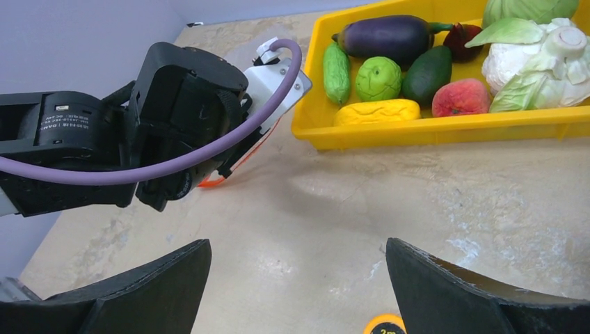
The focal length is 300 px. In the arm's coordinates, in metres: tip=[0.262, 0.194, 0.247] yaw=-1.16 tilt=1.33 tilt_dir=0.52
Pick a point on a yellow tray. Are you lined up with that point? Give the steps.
Yellow tray: pixel (547, 123)
Spot straight below the gripper: (382, 310)
Gap right in the picture ≈ 0.201 m
Gap up in the picture ≈ 0.151 m
Picture right, in the arm's axes = (cos(yaw), sin(yaw)) = (cos(-1.16), sin(-1.16)) = (0.399, -0.917)
Picture up, in the arm's axes = (-sin(yaw), cos(yaw)) = (0.917, 0.399)
Move = gap right × picture right + gap up × picture up = 0.201 × (0.399, -0.917) + 0.151 × (0.917, 0.399) = (0.219, -0.124) m
Goal = tip + move = (0.262, 0.194) + (0.219, -0.124) = (0.481, 0.070) m
Length of the move = √(0.219² + (-0.124)²) = 0.252 m
Lined up (within 0.02 m)? 0.252 ≥ 0.02, so no
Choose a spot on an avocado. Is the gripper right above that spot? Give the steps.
Avocado: pixel (428, 73)
Spot straight below the gripper: (382, 310)
Gap right in the picture ≈ 0.113 m
Gap up in the picture ≈ 0.262 m
Picture right, in the arm's axes = (cos(yaw), sin(yaw)) = (cos(-1.16), sin(-1.16)) = (0.399, -0.917)
Picture up, in the arm's axes = (-sin(yaw), cos(yaw)) = (0.917, 0.399)
Move = gap right × picture right + gap up × picture up = 0.113 × (0.399, -0.917) + 0.262 × (0.917, 0.399) = (0.285, 0.001) m
Goal = tip + move = (0.262, 0.194) + (0.285, 0.001) = (0.547, 0.195) m
Length of the move = √(0.285² + 0.001²) = 0.285 m
Lined up (within 0.02 m)? 0.285 ≥ 0.02, so no
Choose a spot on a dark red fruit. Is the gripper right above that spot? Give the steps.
Dark red fruit: pixel (463, 31)
Spot straight below the gripper: (382, 310)
Gap right in the picture ≈ 0.172 m
Gap up in the picture ≈ 0.322 m
Picture right, in the arm's axes = (cos(yaw), sin(yaw)) = (cos(-1.16), sin(-1.16)) = (0.399, -0.917)
Picture up, in the arm's axes = (-sin(yaw), cos(yaw)) = (0.917, 0.399)
Move = gap right × picture right + gap up × picture up = 0.172 × (0.399, -0.917) + 0.322 × (0.917, 0.399) = (0.364, -0.029) m
Goal = tip + move = (0.262, 0.194) + (0.364, -0.029) = (0.626, 0.165) m
Length of the move = √(0.364² + (-0.029)²) = 0.365 m
Lined up (within 0.02 m)? 0.365 ≥ 0.02, so no
